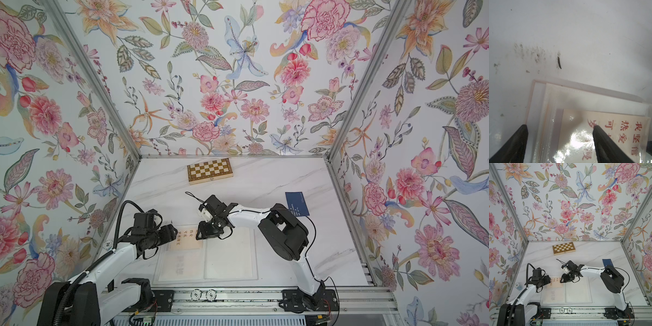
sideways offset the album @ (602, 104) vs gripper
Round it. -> 5cm right
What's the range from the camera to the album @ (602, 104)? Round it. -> 12cm
